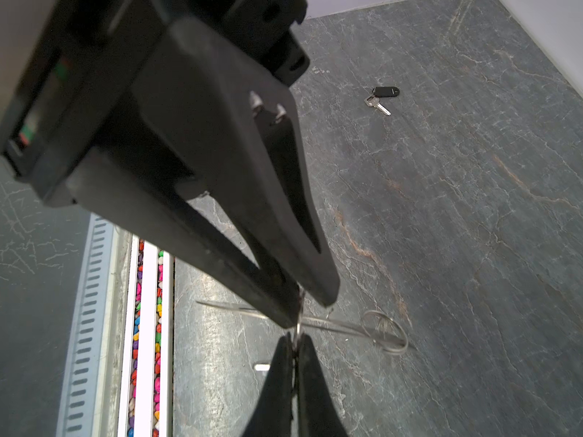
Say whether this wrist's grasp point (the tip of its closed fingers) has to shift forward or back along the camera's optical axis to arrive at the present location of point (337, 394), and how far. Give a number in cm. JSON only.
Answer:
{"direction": "forward", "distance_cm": 19.2}

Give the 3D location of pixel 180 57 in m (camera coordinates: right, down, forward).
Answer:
(-0.024, -0.033, 0.052)

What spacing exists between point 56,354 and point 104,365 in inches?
2.69

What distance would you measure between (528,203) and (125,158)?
48.2cm

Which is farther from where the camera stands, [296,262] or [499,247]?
[499,247]

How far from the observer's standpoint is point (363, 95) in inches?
17.48

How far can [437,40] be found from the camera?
1.587ft

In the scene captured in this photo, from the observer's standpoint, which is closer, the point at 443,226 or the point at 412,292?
the point at 412,292

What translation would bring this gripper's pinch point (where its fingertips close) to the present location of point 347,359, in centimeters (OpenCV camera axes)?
(6.8, 11.1, 20.4)

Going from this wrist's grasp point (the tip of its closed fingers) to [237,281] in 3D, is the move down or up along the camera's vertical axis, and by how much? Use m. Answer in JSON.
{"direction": "up", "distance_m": 0.028}

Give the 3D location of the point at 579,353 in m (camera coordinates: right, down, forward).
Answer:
(0.333, 0.146, 0.286)

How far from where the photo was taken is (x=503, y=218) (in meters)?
0.35

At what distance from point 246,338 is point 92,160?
0.972 feet

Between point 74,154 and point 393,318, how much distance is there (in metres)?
0.34

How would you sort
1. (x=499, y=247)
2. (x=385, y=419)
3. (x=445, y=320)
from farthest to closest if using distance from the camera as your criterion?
(x=499, y=247), (x=445, y=320), (x=385, y=419)

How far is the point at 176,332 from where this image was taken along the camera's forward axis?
0.32m

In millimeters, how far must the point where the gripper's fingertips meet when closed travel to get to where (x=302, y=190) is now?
58

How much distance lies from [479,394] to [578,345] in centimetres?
13.3

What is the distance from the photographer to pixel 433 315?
31.0 centimetres

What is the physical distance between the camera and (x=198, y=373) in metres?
0.31

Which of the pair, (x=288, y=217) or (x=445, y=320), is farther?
(x=445, y=320)

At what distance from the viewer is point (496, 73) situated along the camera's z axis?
1.452ft

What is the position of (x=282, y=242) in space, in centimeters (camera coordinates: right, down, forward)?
(-0.3, 0.6, 7.3)

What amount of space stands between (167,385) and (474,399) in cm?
35.6

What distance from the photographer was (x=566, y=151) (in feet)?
1.24

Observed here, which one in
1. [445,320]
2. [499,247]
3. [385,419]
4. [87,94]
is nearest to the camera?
[87,94]

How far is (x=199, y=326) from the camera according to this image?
1.062ft
